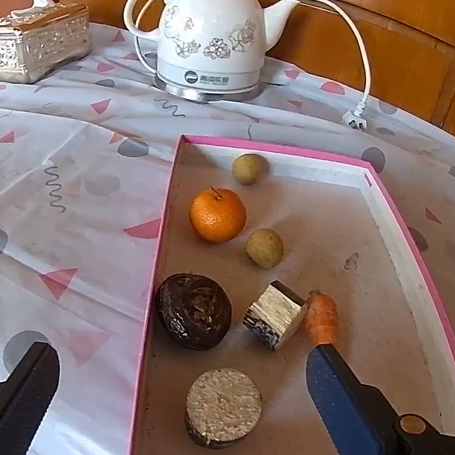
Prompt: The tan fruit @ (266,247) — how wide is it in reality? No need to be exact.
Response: roughly 3 cm

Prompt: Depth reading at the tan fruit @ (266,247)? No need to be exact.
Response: roughly 24 cm

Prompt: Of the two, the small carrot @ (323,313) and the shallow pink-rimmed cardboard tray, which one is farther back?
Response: the shallow pink-rimmed cardboard tray

